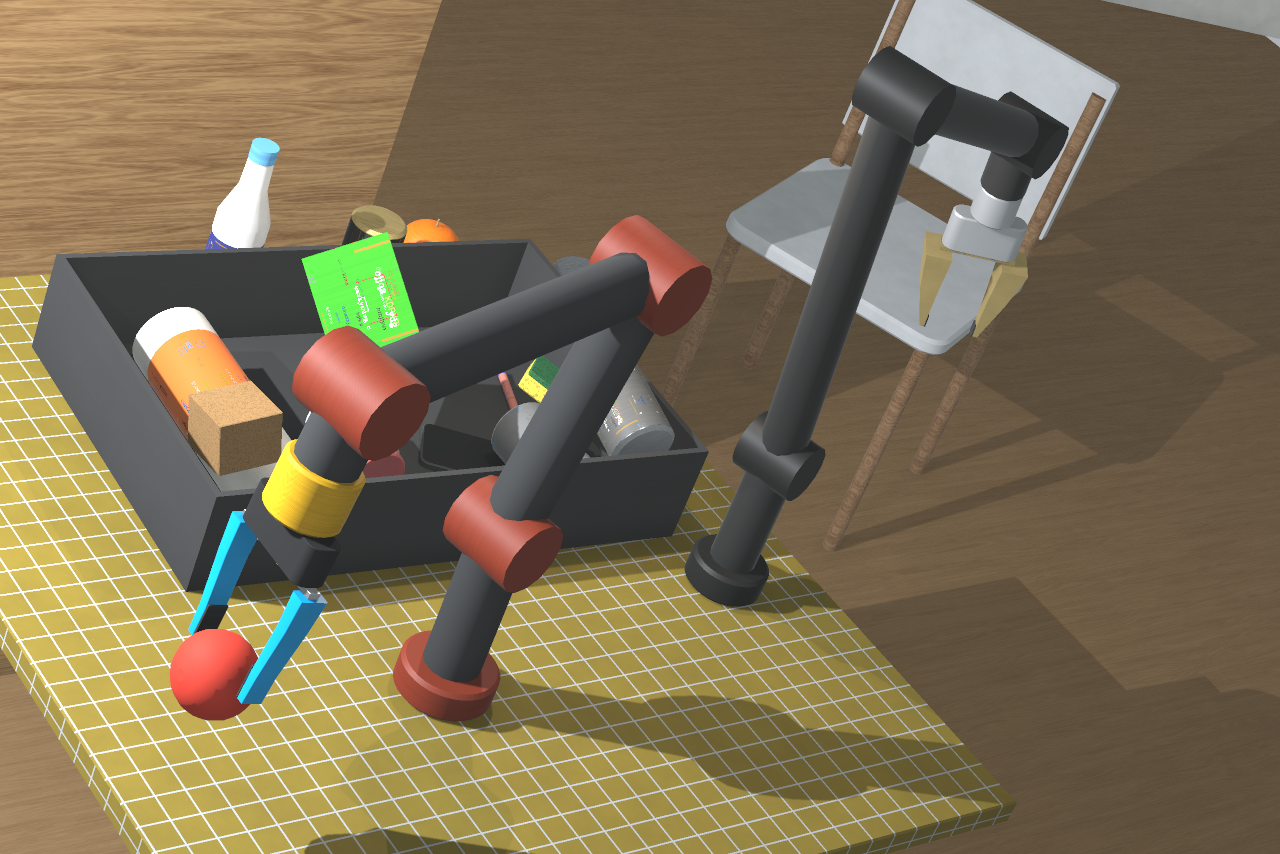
Distance from the surface at [469, 691] to the box @ [234, 428]? Reply in plain English. Answer: About 1 ft apart.
What is the depth value of the pen @ [507, 390]? Reply in plain English. Answer: I'd say 10 ft.
How far from the camera would you say the box @ [234, 428] is? Reply in plain English. Answer: I'd say 9 ft.
hey which is further back, the surface at [469, 691] or the surface at [522, 260]
Reply in plain English. Answer: The surface at [522, 260] is more distant.
Is the surface at [1175, 501] or is the surface at [419, 269] the farther one from the camera? Reply in plain English. Answer: My answer is the surface at [1175, 501].
From the camera, how far is the surface at [436, 511]? Reply in plain English. Answer: Around 9 ft.
